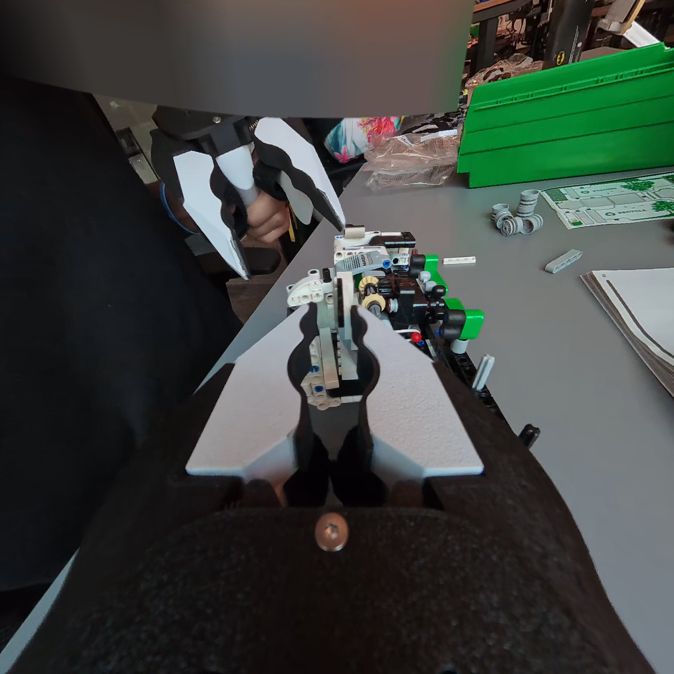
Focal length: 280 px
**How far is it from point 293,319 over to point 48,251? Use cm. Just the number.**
19

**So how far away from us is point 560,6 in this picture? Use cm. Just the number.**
93

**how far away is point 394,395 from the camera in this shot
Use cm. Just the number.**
8

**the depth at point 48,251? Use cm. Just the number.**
19

